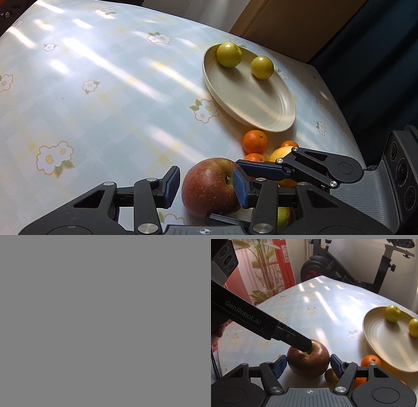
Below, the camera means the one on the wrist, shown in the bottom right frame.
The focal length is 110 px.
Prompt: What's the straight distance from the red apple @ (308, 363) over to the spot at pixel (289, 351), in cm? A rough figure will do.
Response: 3

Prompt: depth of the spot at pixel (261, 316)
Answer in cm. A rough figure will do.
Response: 8

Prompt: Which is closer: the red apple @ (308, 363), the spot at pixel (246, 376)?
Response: spot at pixel (246, 376)

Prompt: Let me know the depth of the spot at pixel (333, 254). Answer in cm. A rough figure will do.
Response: 103

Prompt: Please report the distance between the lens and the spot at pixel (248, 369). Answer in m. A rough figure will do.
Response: 0.07

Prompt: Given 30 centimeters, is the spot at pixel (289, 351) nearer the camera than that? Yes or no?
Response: yes

